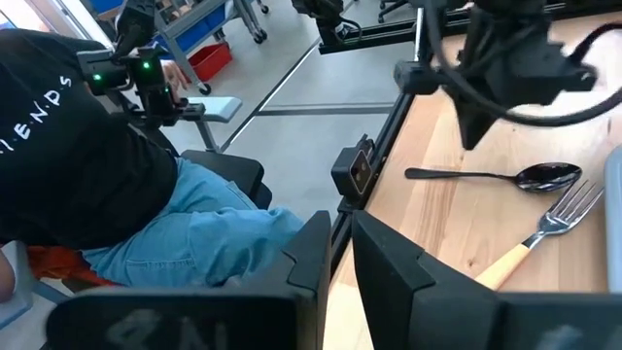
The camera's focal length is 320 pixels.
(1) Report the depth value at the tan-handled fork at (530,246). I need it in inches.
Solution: Relative to the camera, the tan-handled fork at (530,246) sits at a depth of 11.1 in.
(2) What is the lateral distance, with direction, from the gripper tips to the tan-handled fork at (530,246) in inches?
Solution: Measured left/right from the fingertips, the tan-handled fork at (530,246) sits 7.3 in to the right.
